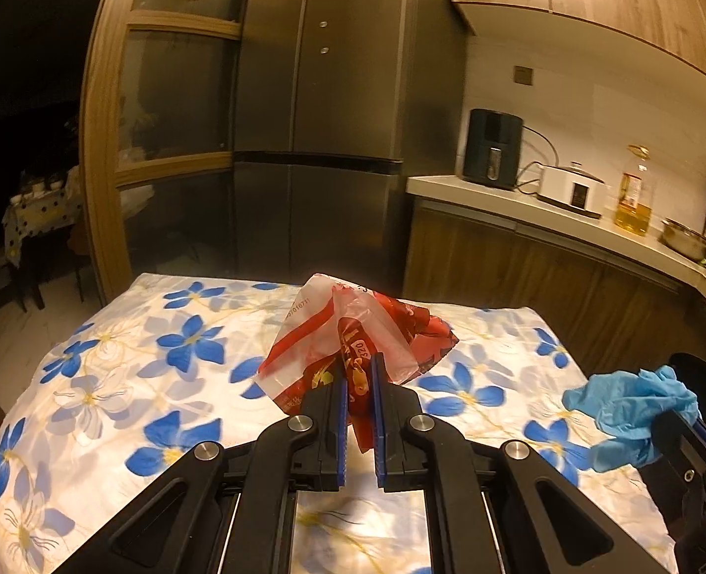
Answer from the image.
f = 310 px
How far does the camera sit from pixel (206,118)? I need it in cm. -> approximately 103.1 centimeters
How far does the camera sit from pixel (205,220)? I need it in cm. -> approximately 120.9 centimeters
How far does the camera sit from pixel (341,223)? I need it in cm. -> approximately 91.6 centimeters
